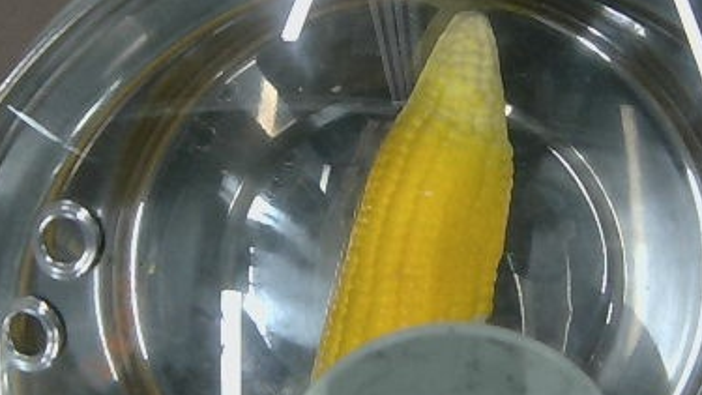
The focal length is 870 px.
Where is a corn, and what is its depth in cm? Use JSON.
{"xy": [427, 234], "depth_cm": 23.6}
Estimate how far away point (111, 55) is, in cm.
19.4
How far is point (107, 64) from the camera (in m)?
0.196
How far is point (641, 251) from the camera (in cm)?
28.0
